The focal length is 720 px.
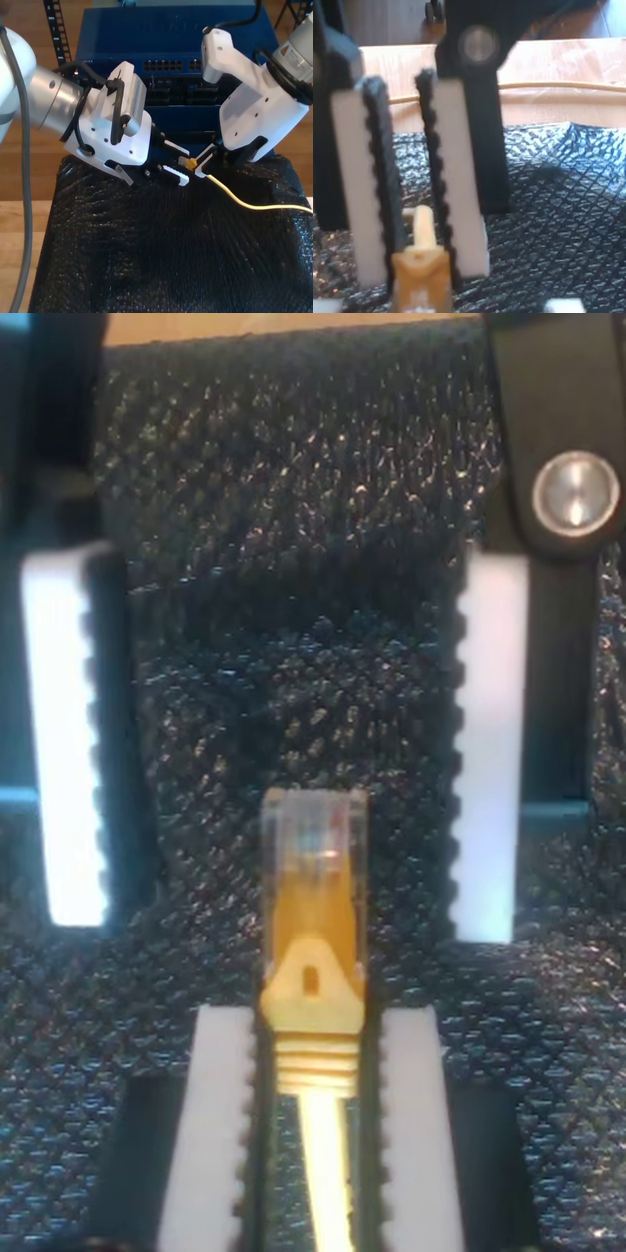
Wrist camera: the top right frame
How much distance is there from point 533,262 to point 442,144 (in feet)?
1.102

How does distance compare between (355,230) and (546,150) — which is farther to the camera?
(546,150)

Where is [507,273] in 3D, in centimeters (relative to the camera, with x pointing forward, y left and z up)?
(45.2, -2.4, -7.3)

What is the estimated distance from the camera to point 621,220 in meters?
0.479

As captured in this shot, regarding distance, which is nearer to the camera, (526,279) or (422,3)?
(526,279)

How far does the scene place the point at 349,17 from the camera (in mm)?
1890

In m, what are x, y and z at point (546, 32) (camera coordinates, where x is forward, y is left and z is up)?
(1.949, -0.207, 0.335)

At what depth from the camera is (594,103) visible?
66.3cm

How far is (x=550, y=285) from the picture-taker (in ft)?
1.471

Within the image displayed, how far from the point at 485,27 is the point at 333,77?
0.092ft

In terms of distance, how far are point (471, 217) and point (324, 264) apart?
330 mm

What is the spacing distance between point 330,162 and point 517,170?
369 mm

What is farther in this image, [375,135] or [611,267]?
[611,267]

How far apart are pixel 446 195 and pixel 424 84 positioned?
2.2 centimetres

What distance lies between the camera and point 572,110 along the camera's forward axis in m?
0.655

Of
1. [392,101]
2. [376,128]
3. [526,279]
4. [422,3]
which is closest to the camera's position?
[376,128]

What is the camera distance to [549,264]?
1.498 feet

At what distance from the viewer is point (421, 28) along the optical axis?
1.879m

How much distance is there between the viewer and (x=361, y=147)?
132 millimetres

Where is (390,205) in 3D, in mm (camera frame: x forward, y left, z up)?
(135, 15, -9)

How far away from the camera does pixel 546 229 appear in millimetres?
471

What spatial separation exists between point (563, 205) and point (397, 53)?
0.288m

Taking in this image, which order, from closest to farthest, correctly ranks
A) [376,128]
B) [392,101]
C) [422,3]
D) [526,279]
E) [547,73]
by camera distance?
[376,128] < [526,279] < [392,101] < [547,73] < [422,3]
